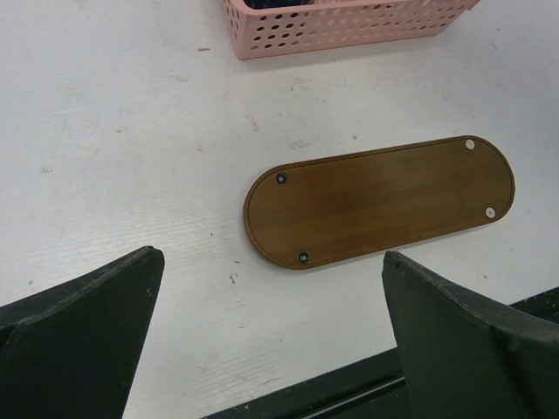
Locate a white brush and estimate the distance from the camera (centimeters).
There isn't a white brush in this view.
